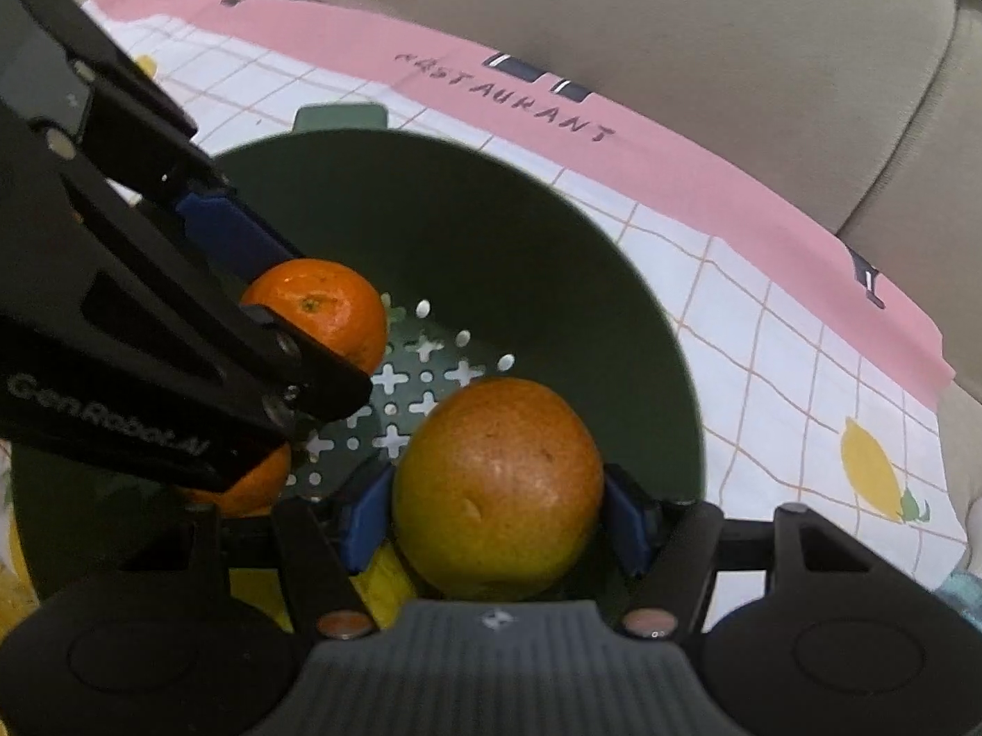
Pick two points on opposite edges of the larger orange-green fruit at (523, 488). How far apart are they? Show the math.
Actual size ≈ 5.1 cm
Opposite edges: (393, 488), (604, 488)
Size in the image = 604 - 393 = 211 px
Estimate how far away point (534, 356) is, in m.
0.20
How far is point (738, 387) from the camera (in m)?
0.25
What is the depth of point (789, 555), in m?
0.07
